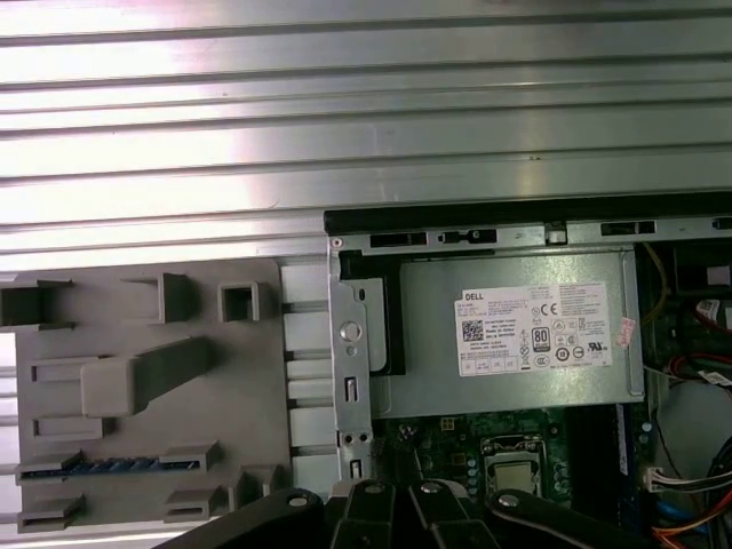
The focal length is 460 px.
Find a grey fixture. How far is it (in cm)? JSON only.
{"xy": [138, 378], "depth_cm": 23.9}
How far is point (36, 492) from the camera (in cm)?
36.2
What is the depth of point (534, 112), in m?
0.388
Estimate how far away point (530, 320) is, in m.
0.224
